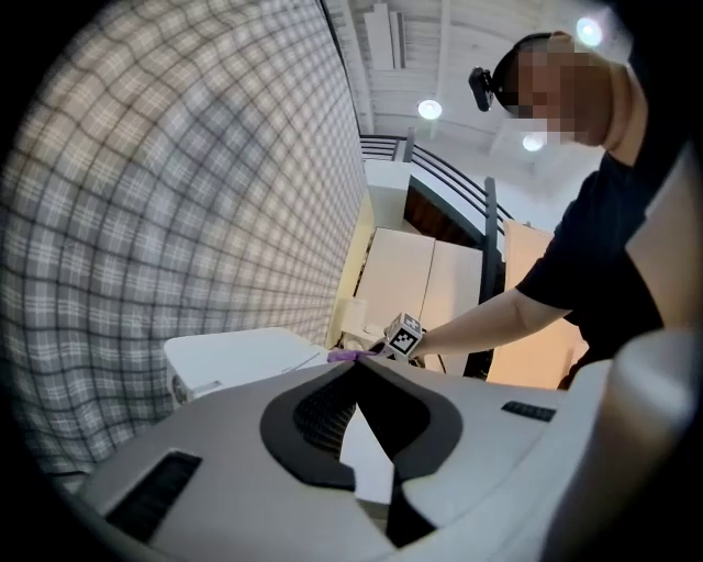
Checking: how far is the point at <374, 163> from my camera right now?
That's 255.3 centimetres.
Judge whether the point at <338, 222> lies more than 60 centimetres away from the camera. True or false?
True.
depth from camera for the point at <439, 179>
Close to 239.7 centimetres.
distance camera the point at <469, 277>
That's 196.5 centimetres.
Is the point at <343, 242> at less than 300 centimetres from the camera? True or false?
True.
